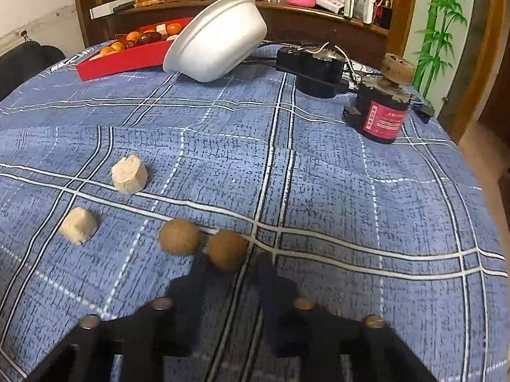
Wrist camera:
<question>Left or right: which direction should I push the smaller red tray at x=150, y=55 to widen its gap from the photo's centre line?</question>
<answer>Left.</answer>
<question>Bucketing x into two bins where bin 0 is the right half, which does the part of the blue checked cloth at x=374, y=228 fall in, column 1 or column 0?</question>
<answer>Column 0.</answer>
